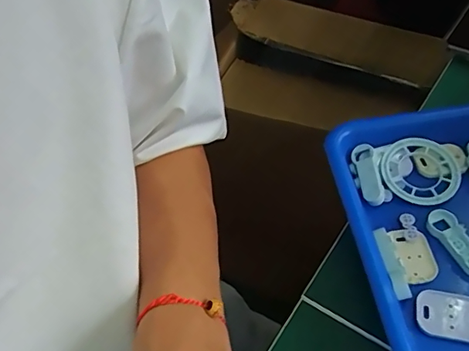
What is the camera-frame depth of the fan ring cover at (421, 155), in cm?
36.3
